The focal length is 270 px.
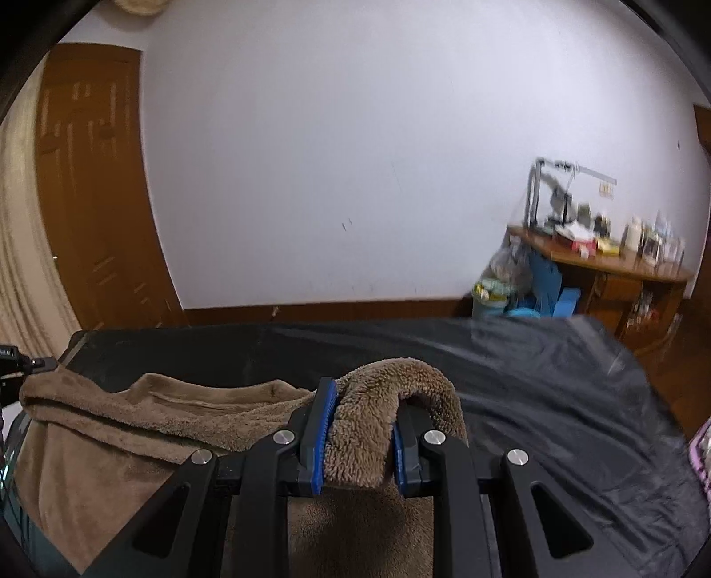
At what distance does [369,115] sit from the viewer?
103.7 cm

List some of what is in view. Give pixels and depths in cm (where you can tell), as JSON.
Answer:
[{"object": "brown fleece garment", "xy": [186, 426]}, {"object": "cluttered wooden desk", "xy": [622, 262]}, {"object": "dark bed cover", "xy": [556, 391], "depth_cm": 25.5}]

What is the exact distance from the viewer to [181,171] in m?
1.15

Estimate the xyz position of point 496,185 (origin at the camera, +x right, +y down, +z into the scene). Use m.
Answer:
(0.709, -0.656, 1.188)

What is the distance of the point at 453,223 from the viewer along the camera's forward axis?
131.8cm

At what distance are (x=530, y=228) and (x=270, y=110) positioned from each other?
4.841 feet

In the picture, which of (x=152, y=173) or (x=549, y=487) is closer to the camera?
(x=549, y=487)

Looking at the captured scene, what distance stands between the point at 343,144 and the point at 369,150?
13.0 cm

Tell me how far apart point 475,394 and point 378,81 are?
1.33 m

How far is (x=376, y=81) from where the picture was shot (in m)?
0.94

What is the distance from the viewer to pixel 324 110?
1.02m

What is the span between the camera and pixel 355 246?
1.40 metres

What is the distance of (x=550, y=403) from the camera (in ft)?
0.79

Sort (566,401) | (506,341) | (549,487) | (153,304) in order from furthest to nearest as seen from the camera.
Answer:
(153,304) > (506,341) > (566,401) > (549,487)

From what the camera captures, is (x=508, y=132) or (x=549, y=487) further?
(x=508, y=132)

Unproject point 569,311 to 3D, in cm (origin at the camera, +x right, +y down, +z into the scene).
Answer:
(110.0, 0.1, 112.6)

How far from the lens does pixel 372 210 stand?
1299mm

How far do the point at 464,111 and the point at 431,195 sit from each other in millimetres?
485
